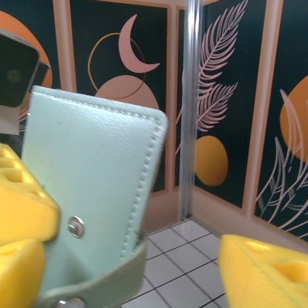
How much should the claw move across and up or down to aim at the card holder seen at (x=96, y=173) (millimetres)? No need to be exact.
Answer: left 13; up 23
What is the projected distance from the fingertips to the card holder seen at (x=96, y=173) along the approach direction (millimetres)? No need to be exact. Just the number.
Answer: 17
